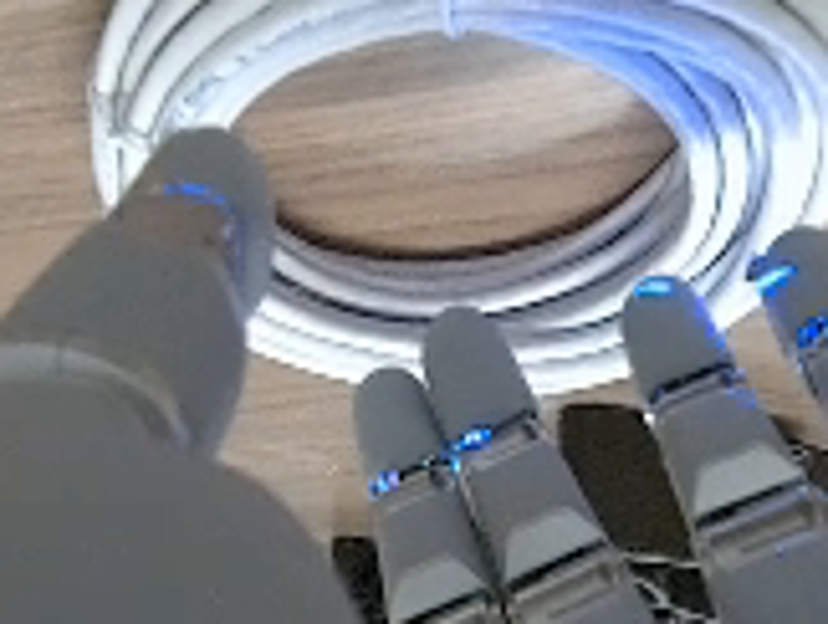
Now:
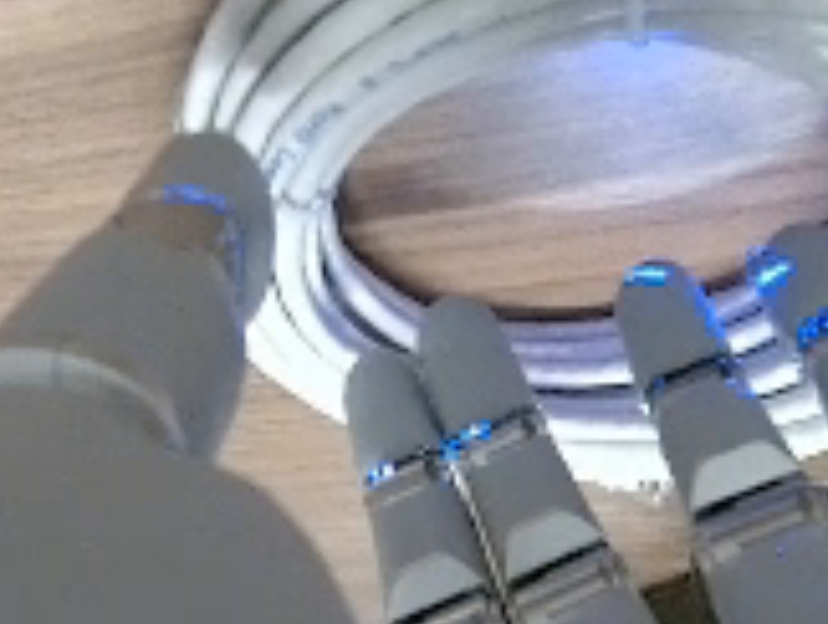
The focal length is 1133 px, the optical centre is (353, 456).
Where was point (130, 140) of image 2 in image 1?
[53, 99]
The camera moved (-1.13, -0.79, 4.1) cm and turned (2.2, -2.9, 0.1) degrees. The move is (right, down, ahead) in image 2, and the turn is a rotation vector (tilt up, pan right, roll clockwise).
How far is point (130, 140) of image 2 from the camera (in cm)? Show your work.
In image 1: (53, 99)
Lens distortion: small, but non-square pixels can throw off triangulation
Estimated depth ≈ 21.0 cm
